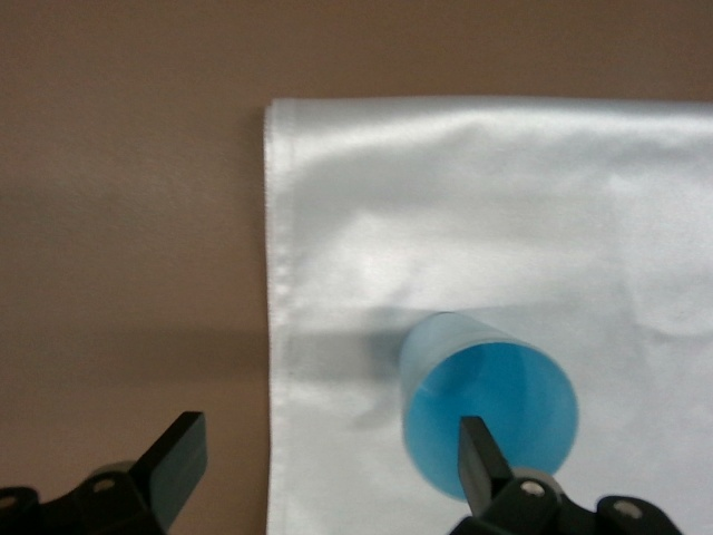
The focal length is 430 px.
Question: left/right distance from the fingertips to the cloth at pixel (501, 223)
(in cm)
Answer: 9.3 right

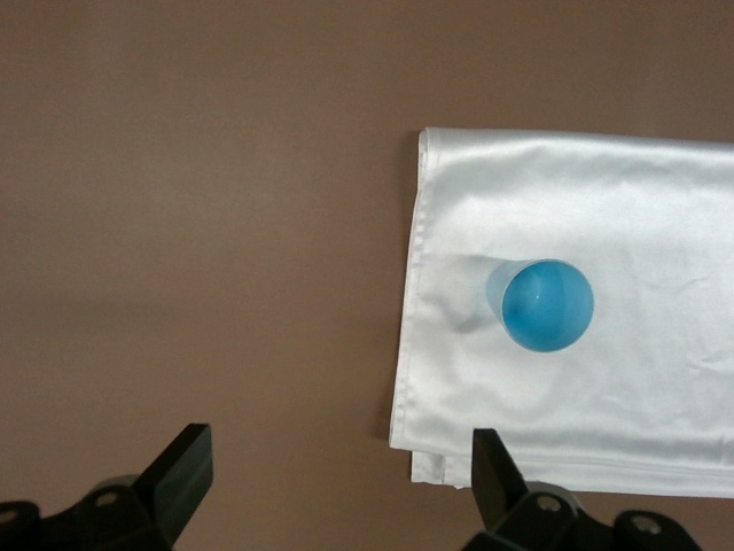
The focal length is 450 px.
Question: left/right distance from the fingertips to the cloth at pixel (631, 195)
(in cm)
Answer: 25.9 right

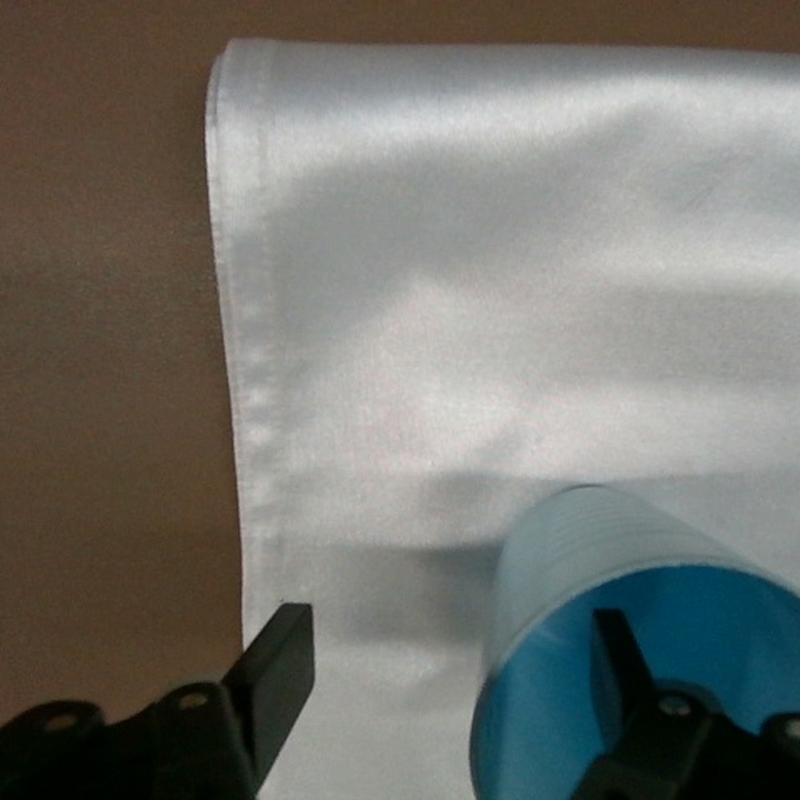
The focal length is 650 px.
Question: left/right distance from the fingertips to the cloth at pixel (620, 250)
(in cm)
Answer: 4.7 right

